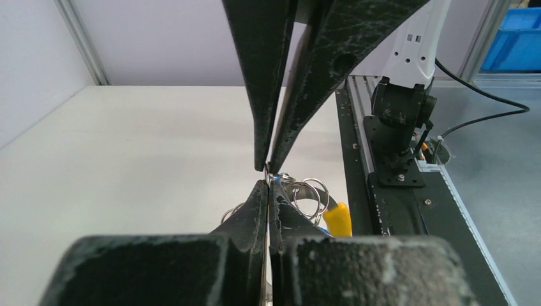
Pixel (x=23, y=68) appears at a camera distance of 24.0 inches.
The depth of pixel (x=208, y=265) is 1.2 inches.
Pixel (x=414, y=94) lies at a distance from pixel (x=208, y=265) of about 16.6 inches.
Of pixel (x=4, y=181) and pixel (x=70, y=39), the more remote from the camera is pixel (x=70, y=39).
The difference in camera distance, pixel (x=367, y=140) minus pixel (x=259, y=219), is 16.9 inches.
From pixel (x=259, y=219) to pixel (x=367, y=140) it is 18.5 inches.
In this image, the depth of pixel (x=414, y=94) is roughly 15.2 inches.
